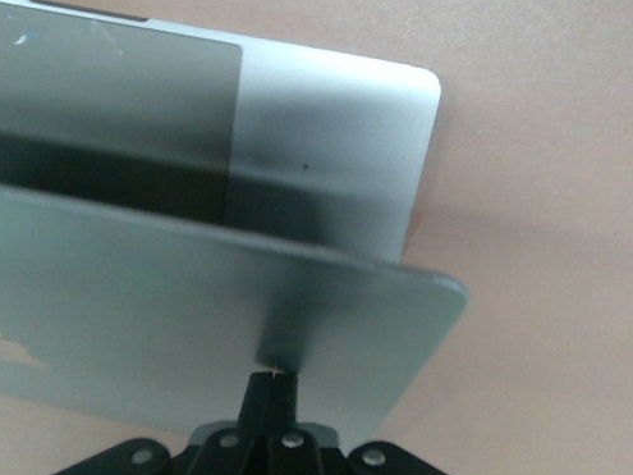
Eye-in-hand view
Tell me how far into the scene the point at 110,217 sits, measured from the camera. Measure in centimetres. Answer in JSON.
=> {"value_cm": 12.3}
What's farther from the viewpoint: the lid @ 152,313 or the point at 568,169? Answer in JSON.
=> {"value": "point at 568,169"}
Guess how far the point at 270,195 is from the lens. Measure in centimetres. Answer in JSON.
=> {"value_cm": 22.0}
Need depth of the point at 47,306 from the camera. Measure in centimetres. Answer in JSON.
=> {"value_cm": 15.5}
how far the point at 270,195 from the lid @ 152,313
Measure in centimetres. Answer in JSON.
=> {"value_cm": 8.7}
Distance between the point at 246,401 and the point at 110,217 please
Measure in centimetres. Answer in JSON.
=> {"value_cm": 6.3}
